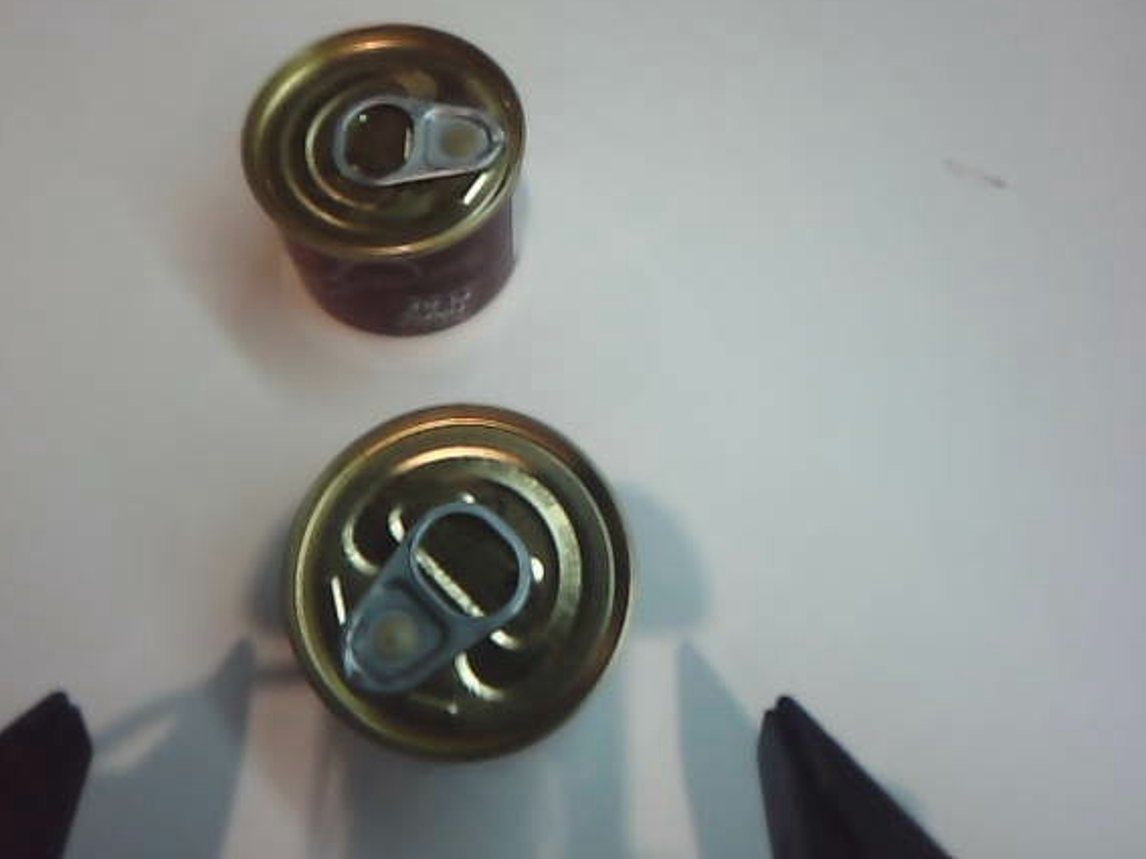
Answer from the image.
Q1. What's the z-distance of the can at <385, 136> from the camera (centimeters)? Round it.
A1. Estimated at 18 cm.

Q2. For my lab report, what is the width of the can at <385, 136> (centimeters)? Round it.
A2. Maybe 5 cm.

